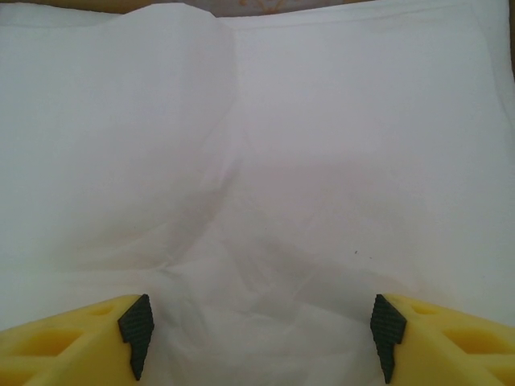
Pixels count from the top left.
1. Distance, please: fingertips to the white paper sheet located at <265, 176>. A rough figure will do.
4 cm
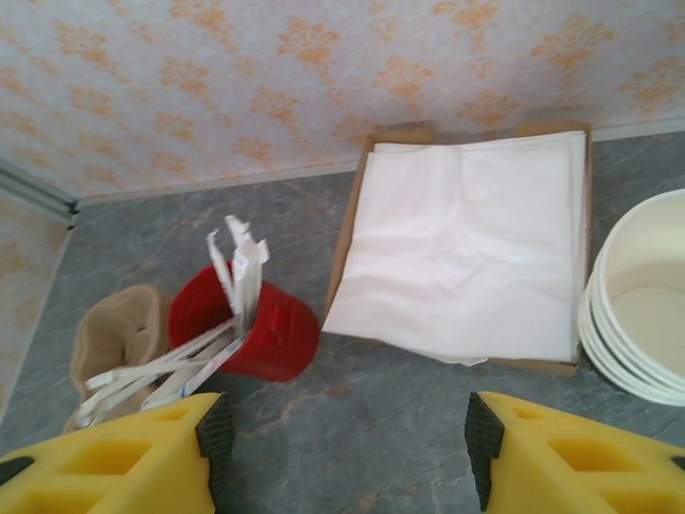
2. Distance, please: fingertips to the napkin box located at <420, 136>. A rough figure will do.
37 cm
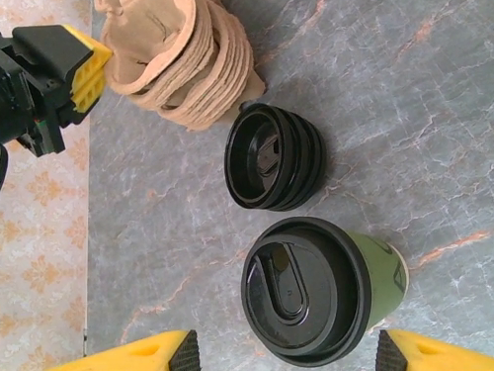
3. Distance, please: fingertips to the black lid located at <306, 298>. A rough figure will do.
12 cm
